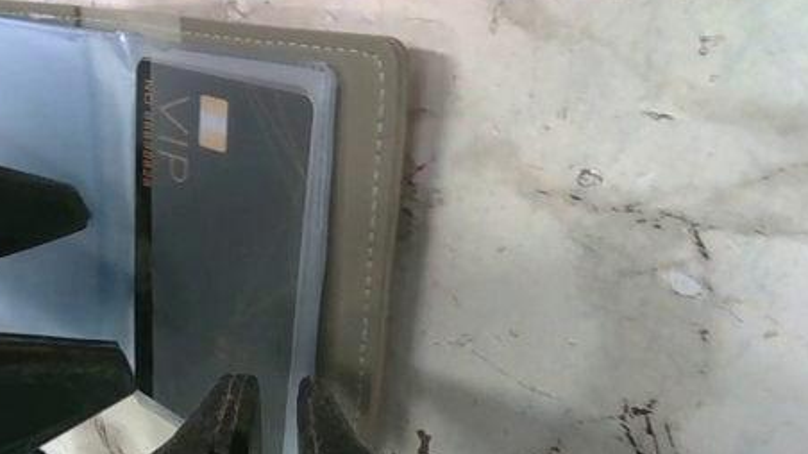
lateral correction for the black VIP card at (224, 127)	left
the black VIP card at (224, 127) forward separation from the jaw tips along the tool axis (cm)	5
